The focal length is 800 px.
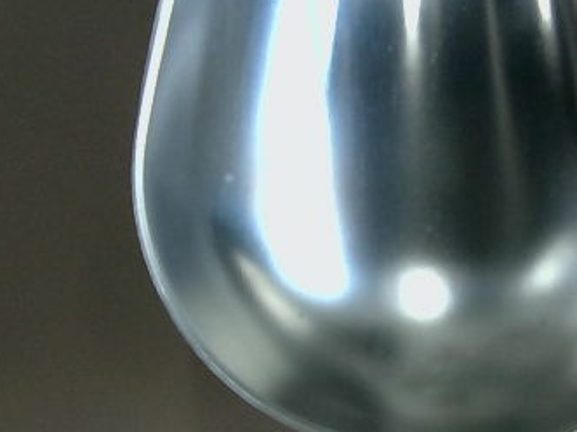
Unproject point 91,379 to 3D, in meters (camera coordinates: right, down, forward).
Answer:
(-0.051, 0.043, 0.212)

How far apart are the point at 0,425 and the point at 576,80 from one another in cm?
16.8

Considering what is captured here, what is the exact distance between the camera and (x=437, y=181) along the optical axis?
0.469ft

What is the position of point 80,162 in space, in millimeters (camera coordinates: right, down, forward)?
(-51, -13, 208)

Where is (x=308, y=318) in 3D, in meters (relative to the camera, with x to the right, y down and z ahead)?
(0.003, 0.018, 0.140)

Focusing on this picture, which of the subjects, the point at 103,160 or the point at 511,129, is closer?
the point at 511,129

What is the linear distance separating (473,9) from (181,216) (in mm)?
65

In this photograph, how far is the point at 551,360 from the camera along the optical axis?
0.133 meters

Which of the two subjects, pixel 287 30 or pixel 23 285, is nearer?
pixel 287 30

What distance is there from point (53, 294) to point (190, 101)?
8.9cm

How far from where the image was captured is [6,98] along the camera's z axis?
21.0cm

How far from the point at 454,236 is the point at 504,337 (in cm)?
2.0

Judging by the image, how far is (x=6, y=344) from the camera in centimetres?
21.5

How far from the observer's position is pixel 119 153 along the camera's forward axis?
0.678ft

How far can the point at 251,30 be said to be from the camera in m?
0.148

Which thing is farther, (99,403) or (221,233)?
(99,403)

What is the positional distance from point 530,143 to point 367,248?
0.116ft

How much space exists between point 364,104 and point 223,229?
3.4 cm

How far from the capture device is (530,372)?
0.133 metres

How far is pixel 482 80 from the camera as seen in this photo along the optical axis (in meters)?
0.146

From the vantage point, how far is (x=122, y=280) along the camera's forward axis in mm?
209
